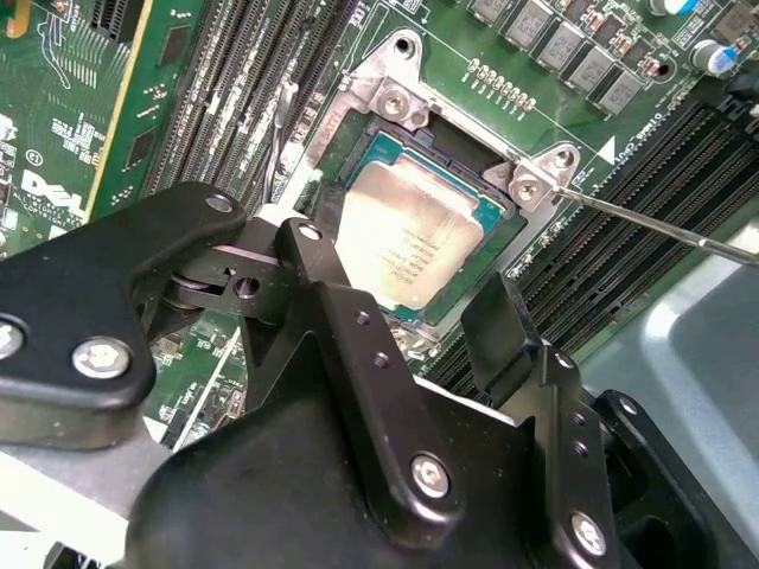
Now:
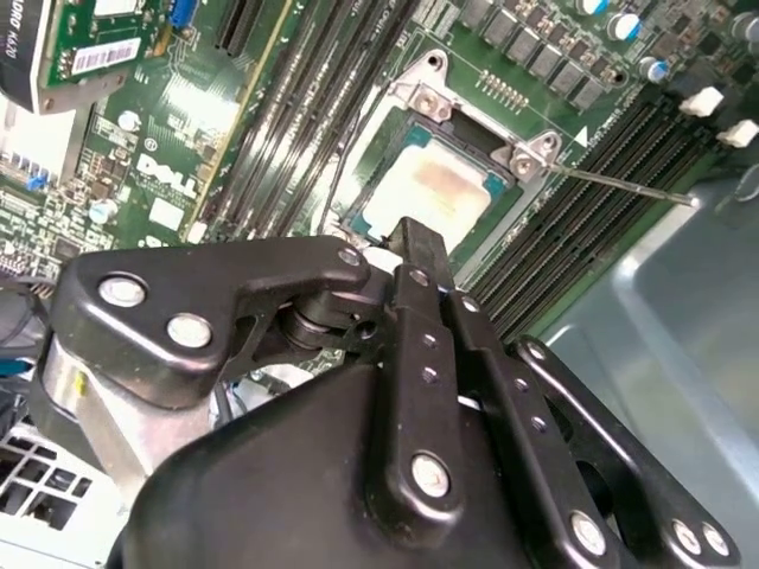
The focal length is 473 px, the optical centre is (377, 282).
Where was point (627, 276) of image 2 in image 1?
[662, 327]
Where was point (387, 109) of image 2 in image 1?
[341, 113]
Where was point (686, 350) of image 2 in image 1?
[753, 455]
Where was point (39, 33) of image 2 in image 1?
out of view
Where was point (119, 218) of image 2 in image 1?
[9, 249]
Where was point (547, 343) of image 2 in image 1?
hidden
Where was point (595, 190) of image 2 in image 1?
[624, 221]
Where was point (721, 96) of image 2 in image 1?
out of view
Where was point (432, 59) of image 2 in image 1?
[401, 43]
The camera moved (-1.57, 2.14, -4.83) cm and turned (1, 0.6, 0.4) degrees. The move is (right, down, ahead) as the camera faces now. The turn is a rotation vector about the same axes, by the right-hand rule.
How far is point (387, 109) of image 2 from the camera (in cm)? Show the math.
Match in image 1: (341, 113)
Lens distortion: small
Corrected for the turn = (341, 113) rotated by (-1, -0.6, -0.4) degrees = (335, 122)
Disparity in x = 335 − 387 = -52 px
Pixels from centre = 335 − 377 = -42 px
Depth = (focal length × move right − pixels from centre × move ahead) ÷ disparity = (473 × (-1.57) − (-42) × (-4.83)) ÷ (-52) = (-742.61 − 202.86) ÷ (-52) = -945.47 ÷ (-52) = 18.2 cm
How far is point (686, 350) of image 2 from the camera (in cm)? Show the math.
Match in image 1: (753, 455)
Lens distortion: small
Corrected for the turn = (753, 455) rotated by (-1, -0.6, -0.4) degrees = (749, 460)
Disparity in y = 460 − 350 = 110 px
Pixels from centre = 460 − 282 = 178 px
Depth = (focal length × move down − pixels from centre × move ahead) ÷ disparity = (473 × 2.14 − 178 × (-4.83)) ÷ 110 = (1012.22 − (-859.74)) ÷ 110 = 1871.96 ÷ 110 = 17.0 cm
